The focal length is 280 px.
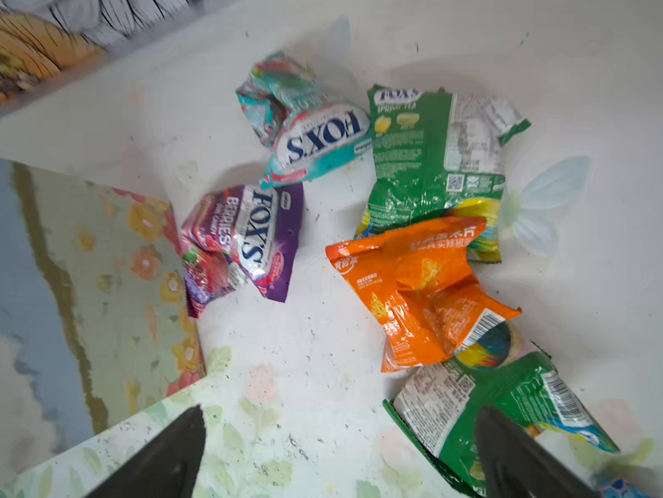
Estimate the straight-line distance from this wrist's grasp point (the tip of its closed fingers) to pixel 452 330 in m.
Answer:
0.15

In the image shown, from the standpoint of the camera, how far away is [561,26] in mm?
247

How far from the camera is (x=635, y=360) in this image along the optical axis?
0.22m

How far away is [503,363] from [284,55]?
1.156 feet

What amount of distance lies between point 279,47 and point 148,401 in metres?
0.37

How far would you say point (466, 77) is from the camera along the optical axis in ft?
0.88

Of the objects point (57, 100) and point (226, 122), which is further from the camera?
point (57, 100)

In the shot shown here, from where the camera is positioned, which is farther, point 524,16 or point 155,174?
point 155,174

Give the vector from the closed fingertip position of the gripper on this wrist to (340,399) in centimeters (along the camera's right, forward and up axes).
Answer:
(0.8, 19.8, -9.5)

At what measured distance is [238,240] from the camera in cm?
25.6

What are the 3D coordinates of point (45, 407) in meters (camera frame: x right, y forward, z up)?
(-0.202, 0.198, -0.105)

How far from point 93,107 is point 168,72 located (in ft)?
0.44

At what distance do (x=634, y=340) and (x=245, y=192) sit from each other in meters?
0.36

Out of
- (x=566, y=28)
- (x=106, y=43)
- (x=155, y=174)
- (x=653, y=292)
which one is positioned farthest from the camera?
(x=106, y=43)

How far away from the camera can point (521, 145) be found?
25.1 cm

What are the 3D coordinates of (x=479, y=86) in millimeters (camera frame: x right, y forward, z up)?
(139, 264, 141)

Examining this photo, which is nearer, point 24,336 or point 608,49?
point 24,336

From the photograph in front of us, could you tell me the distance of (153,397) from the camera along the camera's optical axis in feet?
0.89

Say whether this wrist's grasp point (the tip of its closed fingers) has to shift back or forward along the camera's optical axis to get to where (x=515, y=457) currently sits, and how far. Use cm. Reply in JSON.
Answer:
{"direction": "back", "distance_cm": 2.4}

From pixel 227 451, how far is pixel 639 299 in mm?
437

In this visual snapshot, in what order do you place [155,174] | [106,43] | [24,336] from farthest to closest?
[106,43], [155,174], [24,336]

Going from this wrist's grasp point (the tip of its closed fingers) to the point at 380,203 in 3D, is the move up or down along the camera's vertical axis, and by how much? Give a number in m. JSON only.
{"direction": "up", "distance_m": 0.090}

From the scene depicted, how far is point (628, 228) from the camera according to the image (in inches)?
8.84

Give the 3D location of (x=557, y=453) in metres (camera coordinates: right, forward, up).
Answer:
(0.200, 0.230, -0.169)

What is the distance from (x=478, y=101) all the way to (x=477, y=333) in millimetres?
159

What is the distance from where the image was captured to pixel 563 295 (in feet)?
0.77

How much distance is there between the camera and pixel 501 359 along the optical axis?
198 mm
